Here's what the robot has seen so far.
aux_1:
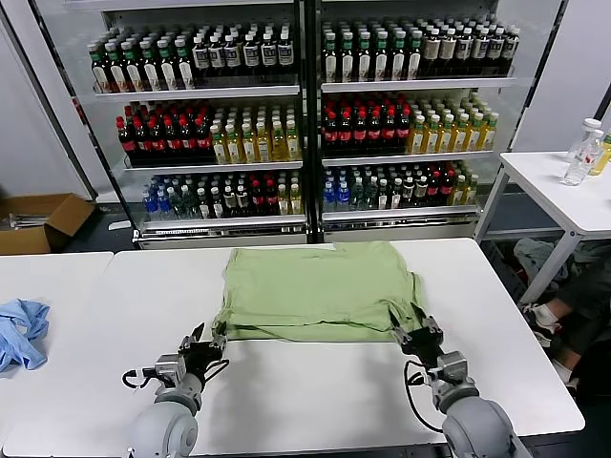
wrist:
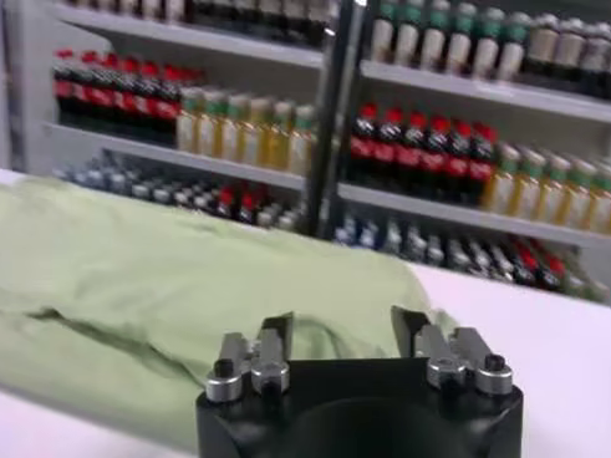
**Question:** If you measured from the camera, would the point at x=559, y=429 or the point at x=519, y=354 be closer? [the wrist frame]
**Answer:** the point at x=559, y=429

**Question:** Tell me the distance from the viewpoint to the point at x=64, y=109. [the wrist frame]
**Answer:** roughly 138.7 cm

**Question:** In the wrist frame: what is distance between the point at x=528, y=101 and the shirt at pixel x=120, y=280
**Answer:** roughly 111.7 cm

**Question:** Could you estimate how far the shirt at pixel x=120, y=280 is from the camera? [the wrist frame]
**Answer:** roughly 38.4 cm

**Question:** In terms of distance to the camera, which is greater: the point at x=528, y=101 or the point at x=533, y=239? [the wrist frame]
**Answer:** the point at x=533, y=239

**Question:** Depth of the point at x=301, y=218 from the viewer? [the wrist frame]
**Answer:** roughly 121.0 cm

